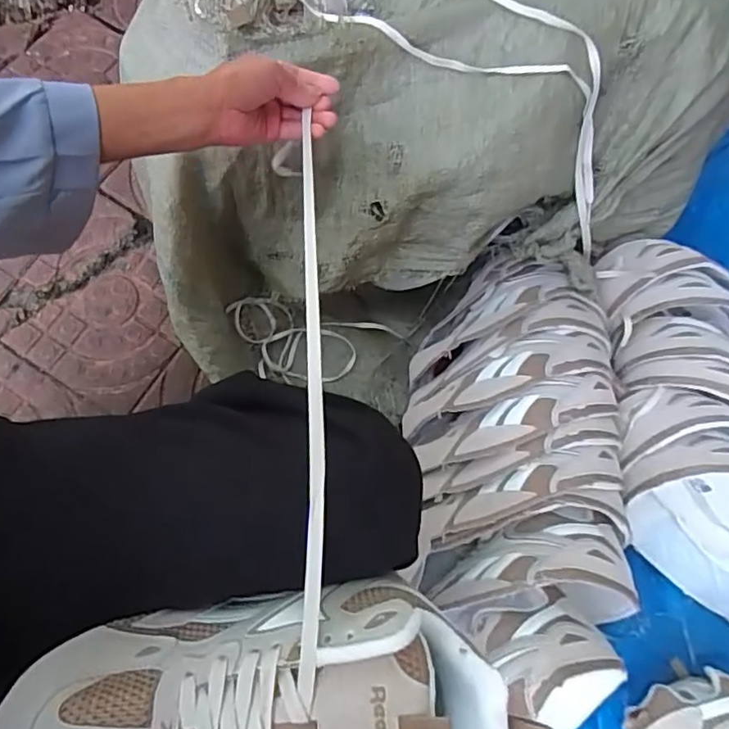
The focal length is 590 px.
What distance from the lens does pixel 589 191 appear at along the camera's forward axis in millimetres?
634

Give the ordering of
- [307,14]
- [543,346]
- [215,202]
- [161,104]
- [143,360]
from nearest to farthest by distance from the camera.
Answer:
[161,104] → [307,14] → [215,202] → [543,346] → [143,360]

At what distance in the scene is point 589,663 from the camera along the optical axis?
1.920ft

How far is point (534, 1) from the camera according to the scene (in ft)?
1.82

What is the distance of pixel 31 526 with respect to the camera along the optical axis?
34.2 centimetres

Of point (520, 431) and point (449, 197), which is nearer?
point (449, 197)

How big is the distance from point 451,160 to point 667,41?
0.23 meters

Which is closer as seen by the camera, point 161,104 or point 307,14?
point 161,104

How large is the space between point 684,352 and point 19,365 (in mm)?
813

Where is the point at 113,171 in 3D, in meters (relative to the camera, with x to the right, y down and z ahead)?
(-0.375, -0.289, 0.796)

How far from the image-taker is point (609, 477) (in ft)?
2.12

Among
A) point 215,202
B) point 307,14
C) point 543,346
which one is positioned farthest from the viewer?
point 543,346

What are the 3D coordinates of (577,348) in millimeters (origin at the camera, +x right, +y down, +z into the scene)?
(224, -26, 676)

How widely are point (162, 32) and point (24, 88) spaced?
267 millimetres

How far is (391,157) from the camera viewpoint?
0.57m

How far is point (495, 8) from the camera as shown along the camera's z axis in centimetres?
54.9

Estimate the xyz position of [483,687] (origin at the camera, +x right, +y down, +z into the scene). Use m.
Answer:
(0.057, 0.160, 0.339)

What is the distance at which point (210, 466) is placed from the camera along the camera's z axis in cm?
34.3

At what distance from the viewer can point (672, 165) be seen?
68.1cm

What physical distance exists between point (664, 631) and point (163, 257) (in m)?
0.68

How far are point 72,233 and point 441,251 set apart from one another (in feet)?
1.24

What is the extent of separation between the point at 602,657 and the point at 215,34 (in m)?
0.67
